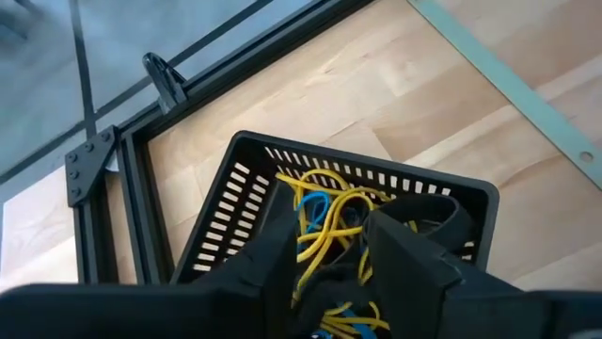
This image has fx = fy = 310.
<question>how far to the small black slotted plastic basket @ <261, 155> from the fingertips</question>
<answer>about 11 cm</answer>
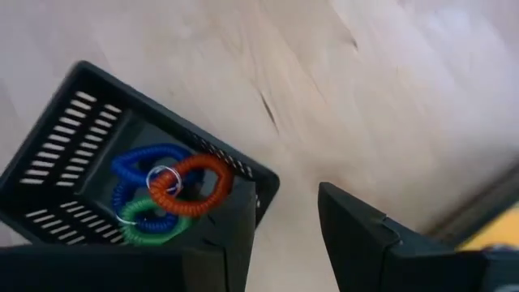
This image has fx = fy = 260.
<question>how far to the small black slotted plastic basket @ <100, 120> from the fingertips</question>
<answer>about 17 cm</answer>
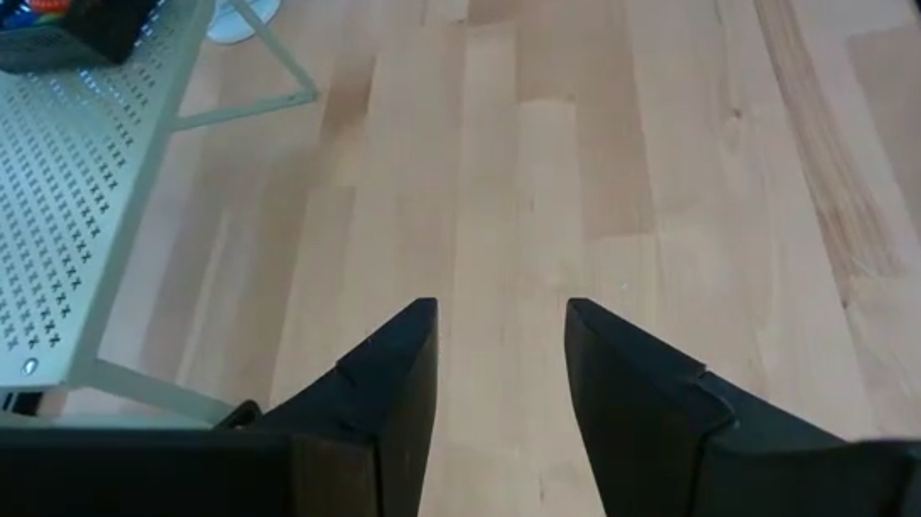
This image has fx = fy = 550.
<question>how far to the small black slotted plastic basket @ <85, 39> from the fingertips</question>
<answer>about 40 cm</answer>
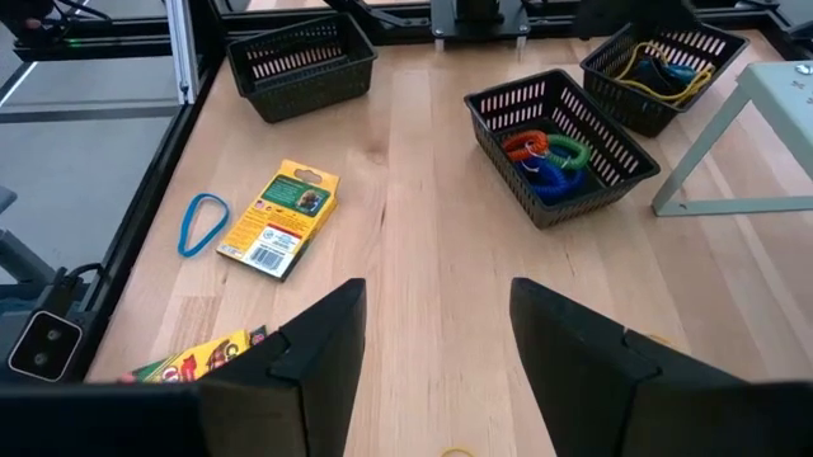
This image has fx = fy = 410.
<question>how far to the yellow crayon box @ <267, 241> from the fingertips</question>
<answer>about 29 cm</answer>
